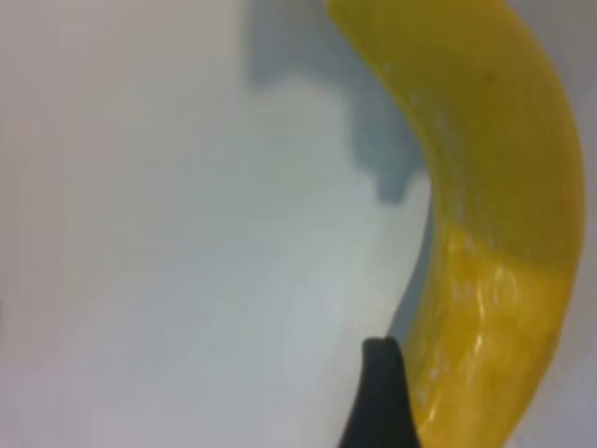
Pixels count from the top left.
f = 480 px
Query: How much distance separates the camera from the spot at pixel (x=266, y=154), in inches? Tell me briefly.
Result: The depth of the spot at pixel (x=266, y=154) is 7.9 inches.
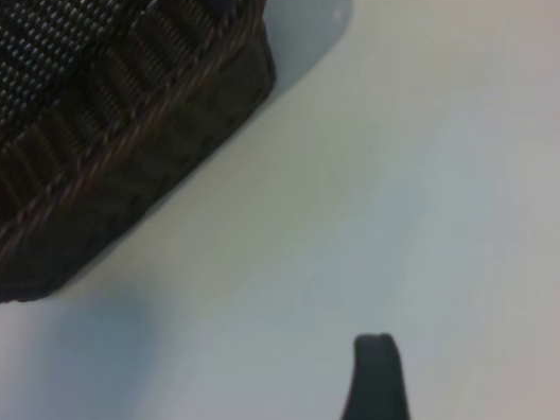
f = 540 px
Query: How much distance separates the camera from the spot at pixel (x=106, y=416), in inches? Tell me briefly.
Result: The depth of the spot at pixel (x=106, y=416) is 14.8 inches.
